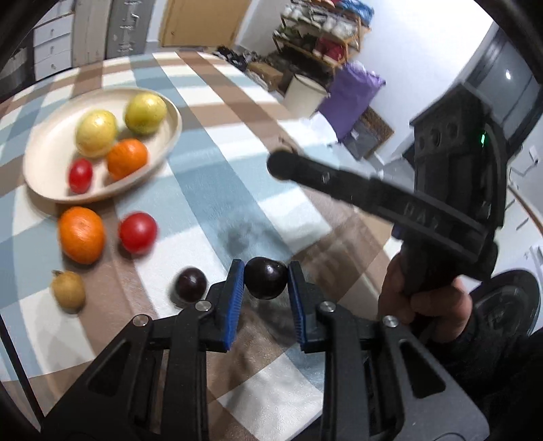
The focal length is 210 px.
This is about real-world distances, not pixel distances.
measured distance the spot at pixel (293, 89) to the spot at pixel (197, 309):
155.6 centimetres
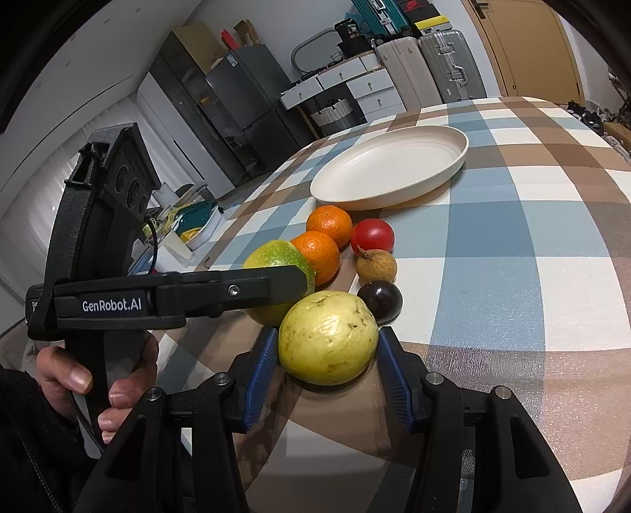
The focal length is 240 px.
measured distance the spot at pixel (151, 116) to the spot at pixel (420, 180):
390.2 centimetres
